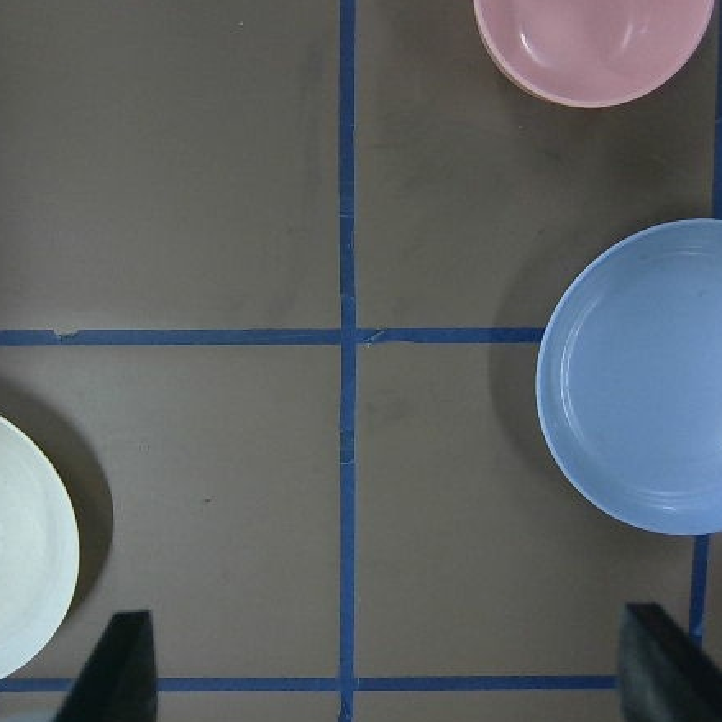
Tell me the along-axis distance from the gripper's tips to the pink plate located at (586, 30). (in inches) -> Approx. 13.3in.
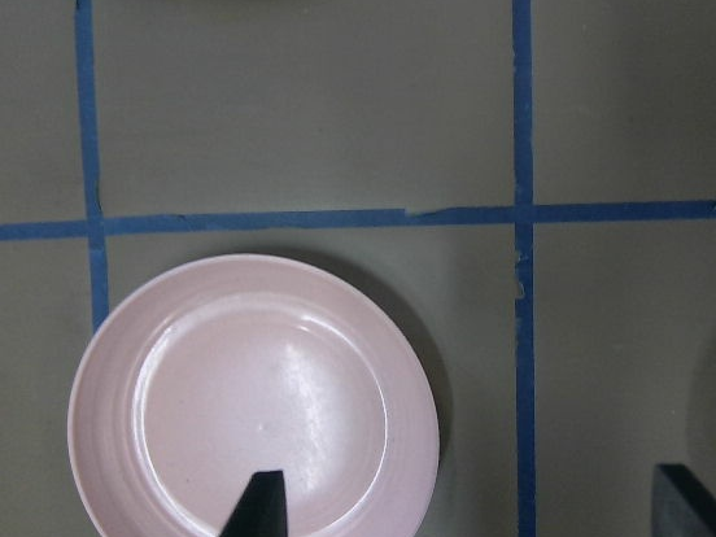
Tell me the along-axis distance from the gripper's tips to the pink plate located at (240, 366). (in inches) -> Approx. 6.8in.
